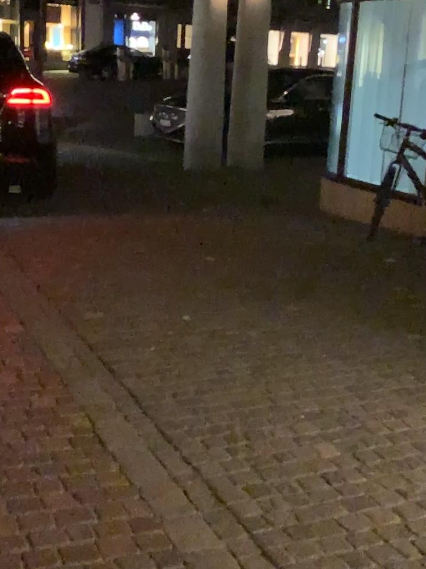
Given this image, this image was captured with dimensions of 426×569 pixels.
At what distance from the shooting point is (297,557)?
276 cm

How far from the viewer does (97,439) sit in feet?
11.6

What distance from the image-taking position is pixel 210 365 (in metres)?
4.44

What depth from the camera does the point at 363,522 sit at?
9.75 ft

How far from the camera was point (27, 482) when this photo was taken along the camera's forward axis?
3128 millimetres

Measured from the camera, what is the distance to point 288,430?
145 inches

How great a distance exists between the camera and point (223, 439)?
141 inches
